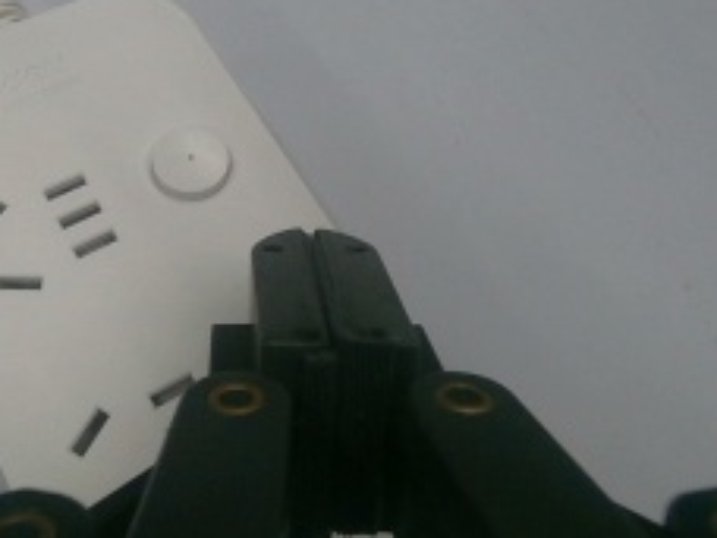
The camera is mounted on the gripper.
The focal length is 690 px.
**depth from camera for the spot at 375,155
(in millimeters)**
Approx. 171 mm.

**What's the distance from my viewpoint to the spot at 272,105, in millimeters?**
Approx. 170 mm.

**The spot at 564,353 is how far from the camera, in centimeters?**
Approx. 16.1 cm.

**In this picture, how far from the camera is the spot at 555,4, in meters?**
Approx. 0.203 m.

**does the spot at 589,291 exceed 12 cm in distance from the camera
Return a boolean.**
True

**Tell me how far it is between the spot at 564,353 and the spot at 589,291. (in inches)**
Approx. 0.7 in.

